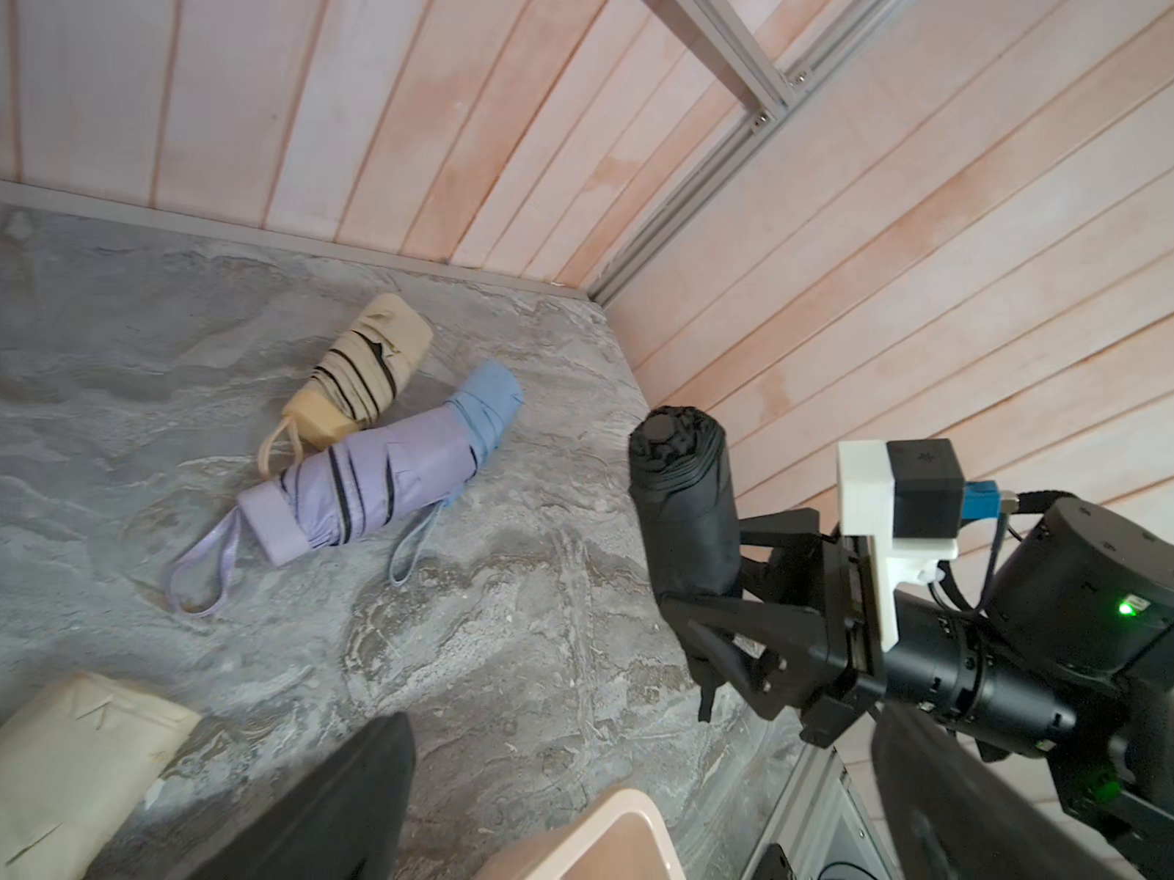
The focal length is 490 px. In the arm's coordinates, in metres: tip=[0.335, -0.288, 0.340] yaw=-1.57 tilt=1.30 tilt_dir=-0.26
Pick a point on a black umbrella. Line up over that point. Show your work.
Black umbrella: at (681, 496)
Going straight down, the gripper lands at: (251, 852)
Offset right in the image ~ 0.065 m
Offset up in the image ~ 0.110 m
Image right, in the arm's axes = (cos(yaw), sin(yaw)) = (cos(-1.57), sin(-1.57)) = (0.001, -1.000)
Image up, in the arm's axes = (-sin(yaw), cos(yaw)) = (1.000, 0.001)
Move = offset right * image right + offset up * image up = 0.065 * (0.001, -1.000) + 0.110 * (1.000, 0.001) = (0.110, -0.065) m
Target = tip + move = (0.335, -0.288) + (0.110, -0.065) = (0.445, -0.353) m
Distance to move = sqrt(0.110**2 + (-0.065)**2) = 0.128 m
Lined up before moving (within 0.02 m)? 0.128 >= 0.02, so no
